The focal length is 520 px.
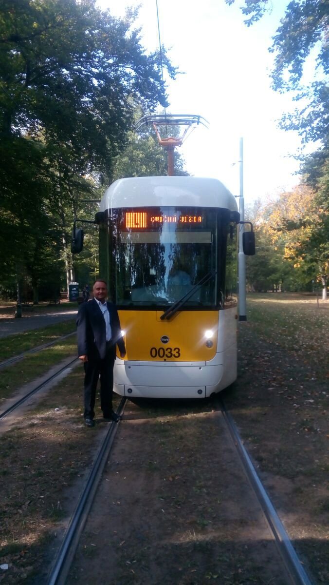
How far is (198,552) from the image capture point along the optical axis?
11.9ft

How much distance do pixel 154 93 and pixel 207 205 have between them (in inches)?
541

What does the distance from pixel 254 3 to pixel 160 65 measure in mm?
8783

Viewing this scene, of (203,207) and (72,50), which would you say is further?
(72,50)

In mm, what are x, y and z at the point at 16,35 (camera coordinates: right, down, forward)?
(-4187, -7254, 14594)

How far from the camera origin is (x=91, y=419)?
22.2ft

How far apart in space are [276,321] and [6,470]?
63.0 feet

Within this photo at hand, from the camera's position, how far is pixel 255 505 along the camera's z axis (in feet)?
14.4

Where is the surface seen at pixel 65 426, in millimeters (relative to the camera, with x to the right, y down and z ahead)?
(-1296, 1748, 6758)

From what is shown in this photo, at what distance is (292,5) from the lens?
1102 centimetres

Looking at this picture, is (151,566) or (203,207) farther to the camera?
(203,207)

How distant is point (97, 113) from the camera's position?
757 inches

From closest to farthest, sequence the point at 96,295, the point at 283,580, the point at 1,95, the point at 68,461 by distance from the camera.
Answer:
the point at 283,580, the point at 68,461, the point at 96,295, the point at 1,95

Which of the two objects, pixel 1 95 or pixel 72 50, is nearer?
pixel 1 95

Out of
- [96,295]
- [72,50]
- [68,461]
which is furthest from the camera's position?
[72,50]

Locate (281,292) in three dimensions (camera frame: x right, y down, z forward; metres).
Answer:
(17.24, -0.04, 76.38)

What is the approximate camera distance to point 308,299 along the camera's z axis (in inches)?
2130

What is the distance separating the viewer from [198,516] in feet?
13.7

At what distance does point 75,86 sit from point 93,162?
298 centimetres

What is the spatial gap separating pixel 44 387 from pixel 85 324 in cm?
321

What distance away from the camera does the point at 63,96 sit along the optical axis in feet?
58.2

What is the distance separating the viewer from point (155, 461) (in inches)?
215

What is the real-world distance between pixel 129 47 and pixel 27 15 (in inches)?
217
